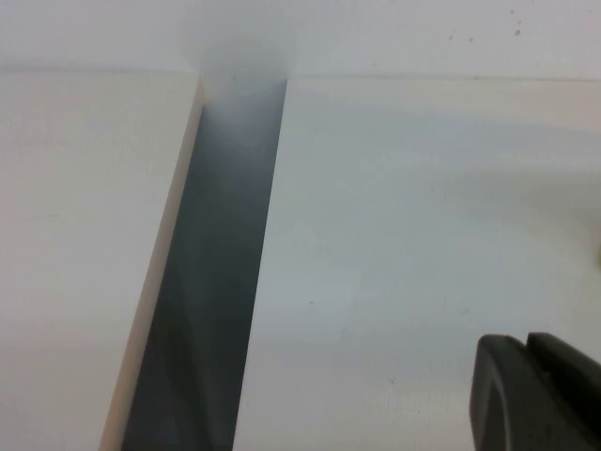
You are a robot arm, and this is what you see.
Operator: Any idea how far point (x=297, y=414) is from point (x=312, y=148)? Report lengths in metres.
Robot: 0.256 m
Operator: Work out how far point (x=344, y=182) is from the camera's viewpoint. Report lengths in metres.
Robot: 0.442 m
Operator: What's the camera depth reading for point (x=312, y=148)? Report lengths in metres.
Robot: 0.481 m
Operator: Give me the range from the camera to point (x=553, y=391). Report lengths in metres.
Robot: 0.087 m
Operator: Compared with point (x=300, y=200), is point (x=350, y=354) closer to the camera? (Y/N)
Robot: Y
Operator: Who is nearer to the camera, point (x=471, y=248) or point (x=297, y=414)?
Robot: point (x=297, y=414)
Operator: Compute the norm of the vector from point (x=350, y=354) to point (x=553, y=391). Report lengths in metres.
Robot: 0.229 m
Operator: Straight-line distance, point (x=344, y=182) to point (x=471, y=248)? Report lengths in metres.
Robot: 0.112 m
